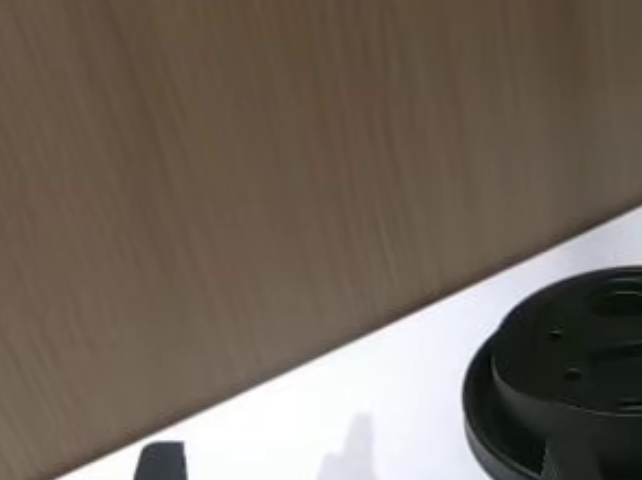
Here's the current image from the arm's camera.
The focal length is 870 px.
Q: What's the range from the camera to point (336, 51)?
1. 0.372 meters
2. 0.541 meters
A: 1
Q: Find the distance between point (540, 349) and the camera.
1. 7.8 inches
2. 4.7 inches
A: 1
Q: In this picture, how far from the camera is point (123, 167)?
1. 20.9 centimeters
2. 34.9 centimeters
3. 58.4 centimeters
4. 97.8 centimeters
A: 2
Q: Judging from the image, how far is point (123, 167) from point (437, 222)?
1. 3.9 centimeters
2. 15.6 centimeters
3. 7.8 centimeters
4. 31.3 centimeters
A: 2
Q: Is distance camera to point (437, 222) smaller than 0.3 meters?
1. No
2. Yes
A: 1
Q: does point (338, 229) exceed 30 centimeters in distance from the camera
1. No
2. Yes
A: 2
